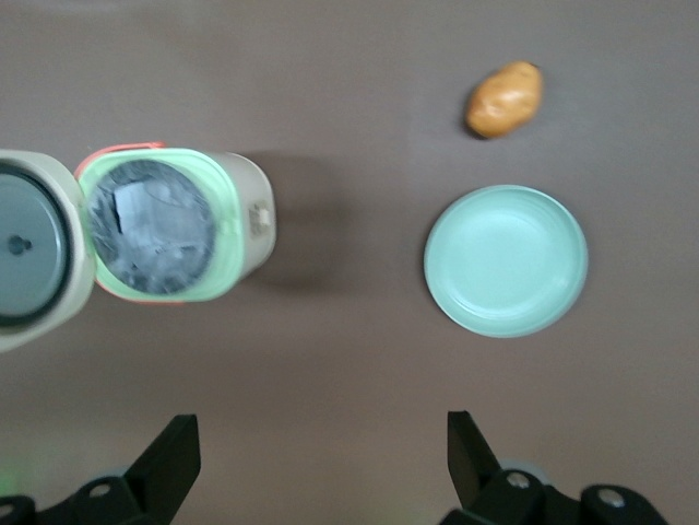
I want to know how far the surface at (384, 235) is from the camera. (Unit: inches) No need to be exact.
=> 23 inches
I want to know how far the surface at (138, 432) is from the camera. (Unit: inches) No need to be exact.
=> 28 inches
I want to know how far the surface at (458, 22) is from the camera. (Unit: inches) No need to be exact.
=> 20 inches
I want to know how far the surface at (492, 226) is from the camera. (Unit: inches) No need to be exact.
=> 21 inches
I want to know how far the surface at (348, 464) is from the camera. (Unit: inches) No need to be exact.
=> 26 inches
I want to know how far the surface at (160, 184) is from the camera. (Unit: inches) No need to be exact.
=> 16 inches
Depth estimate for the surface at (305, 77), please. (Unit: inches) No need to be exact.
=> 21 inches
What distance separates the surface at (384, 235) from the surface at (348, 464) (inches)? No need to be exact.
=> 15 inches
